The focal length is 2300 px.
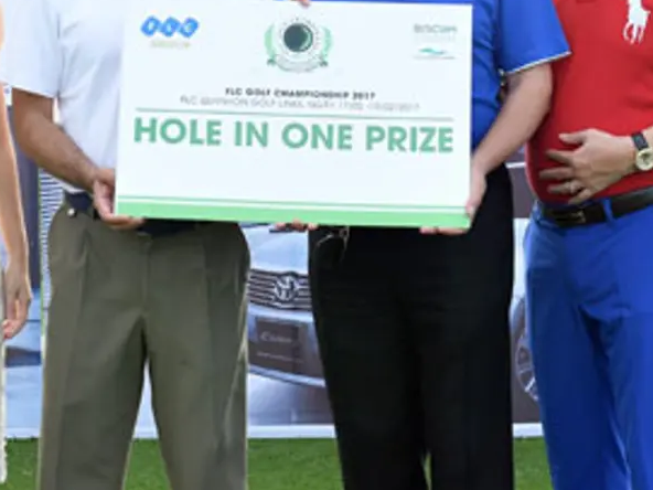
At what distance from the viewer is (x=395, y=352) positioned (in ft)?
15.7

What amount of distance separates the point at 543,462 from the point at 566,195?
2478 millimetres

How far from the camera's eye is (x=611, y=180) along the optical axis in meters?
4.59

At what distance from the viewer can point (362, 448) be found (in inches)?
192

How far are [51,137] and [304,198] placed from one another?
53 cm

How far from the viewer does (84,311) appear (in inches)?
187

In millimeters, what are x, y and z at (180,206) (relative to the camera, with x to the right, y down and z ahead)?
(-291, -76, 4560)

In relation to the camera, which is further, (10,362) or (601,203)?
(10,362)

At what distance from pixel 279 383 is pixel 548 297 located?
2.35 meters

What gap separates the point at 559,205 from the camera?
186 inches

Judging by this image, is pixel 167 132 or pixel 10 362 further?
pixel 10 362

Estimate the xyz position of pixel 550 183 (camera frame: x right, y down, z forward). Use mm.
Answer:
(458, -125, 4700)

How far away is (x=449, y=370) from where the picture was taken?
187 inches

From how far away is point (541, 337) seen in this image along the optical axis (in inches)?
193

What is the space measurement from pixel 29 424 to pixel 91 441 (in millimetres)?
2331

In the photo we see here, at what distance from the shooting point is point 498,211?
4698mm

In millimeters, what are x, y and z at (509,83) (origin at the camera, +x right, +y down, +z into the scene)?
(370, -328, 4665)

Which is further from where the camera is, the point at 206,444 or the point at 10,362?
the point at 10,362

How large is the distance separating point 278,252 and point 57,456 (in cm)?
227

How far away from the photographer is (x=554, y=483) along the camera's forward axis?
5.03 metres

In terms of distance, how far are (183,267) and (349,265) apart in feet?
1.12
